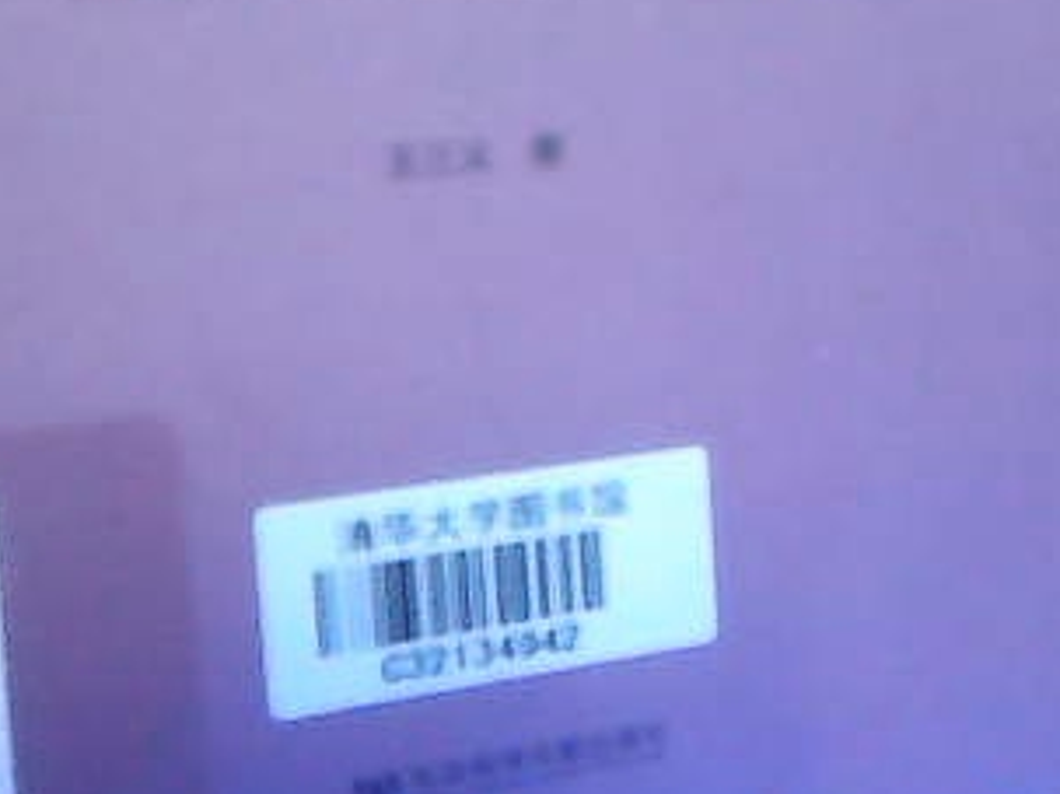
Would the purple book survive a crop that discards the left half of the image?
no

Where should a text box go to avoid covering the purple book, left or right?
right

